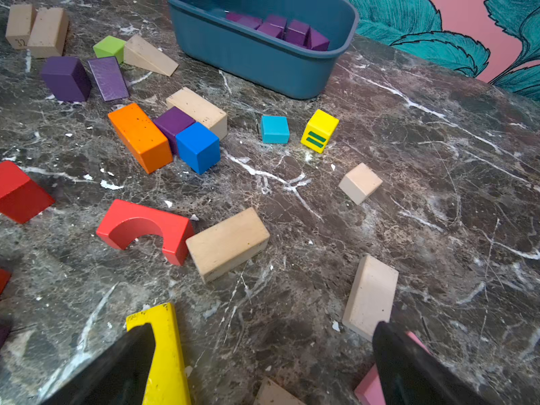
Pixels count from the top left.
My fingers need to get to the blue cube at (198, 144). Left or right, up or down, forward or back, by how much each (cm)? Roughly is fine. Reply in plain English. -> Roughly 6 centimeters to the left, 4 centimeters up and 16 centimeters forward.
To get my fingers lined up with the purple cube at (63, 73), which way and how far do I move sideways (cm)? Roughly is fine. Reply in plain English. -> Roughly 21 centimeters to the left for the purple cube at (63, 73).
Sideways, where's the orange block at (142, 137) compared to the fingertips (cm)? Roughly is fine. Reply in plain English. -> About 11 centimeters to the left.
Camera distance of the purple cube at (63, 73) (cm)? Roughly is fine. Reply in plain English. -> Looks like 24 centimeters.
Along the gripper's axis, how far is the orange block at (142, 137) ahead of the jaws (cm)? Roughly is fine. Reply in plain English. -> 15 centimeters in the pointing direction.
